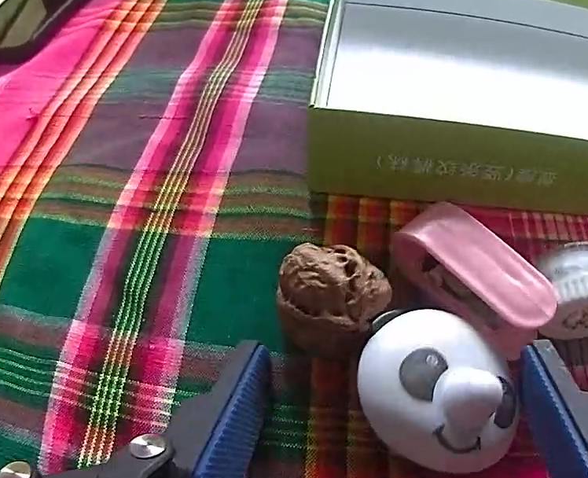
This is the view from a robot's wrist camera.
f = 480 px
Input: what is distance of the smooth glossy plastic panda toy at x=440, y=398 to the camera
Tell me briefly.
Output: Its depth is about 9.7 cm.
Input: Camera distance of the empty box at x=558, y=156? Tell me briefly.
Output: Depth: 13.0 cm.
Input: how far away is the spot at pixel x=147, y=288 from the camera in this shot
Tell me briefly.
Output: Somewhere near 14.5 cm.
